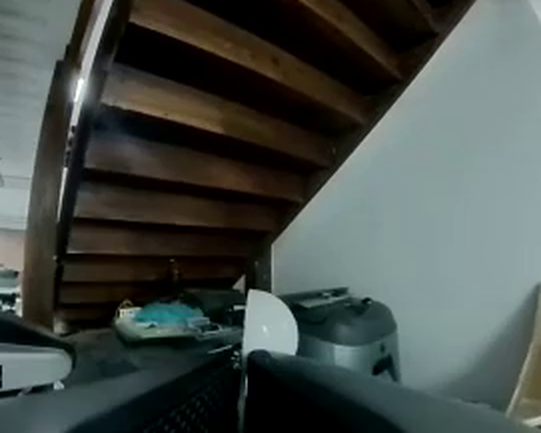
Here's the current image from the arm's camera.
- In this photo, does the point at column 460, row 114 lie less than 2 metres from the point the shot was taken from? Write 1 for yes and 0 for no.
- 1
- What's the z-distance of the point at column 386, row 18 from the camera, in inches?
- 42.6 inches
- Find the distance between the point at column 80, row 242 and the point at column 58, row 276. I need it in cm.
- 24.7 centimetres
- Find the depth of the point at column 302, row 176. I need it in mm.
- 1718 millimetres
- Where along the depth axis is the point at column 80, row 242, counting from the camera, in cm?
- 131.4 centimetres
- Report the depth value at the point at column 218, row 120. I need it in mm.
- 1116 millimetres
